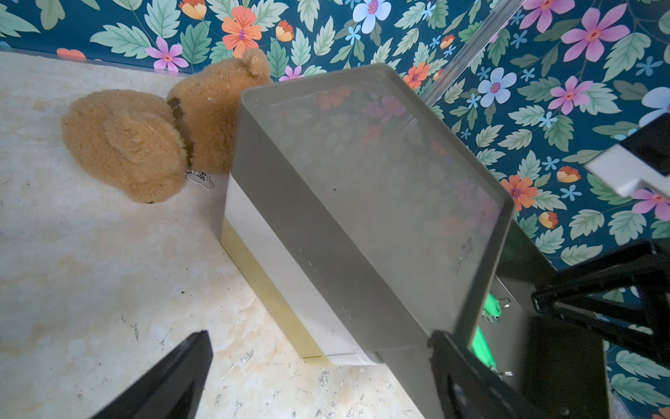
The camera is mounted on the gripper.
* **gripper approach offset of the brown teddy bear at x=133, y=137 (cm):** 15.9
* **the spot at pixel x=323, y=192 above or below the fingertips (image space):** above
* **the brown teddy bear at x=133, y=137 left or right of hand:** left
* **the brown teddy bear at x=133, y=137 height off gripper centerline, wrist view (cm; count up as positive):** 4.8
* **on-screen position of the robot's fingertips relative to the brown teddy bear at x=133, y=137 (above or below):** below
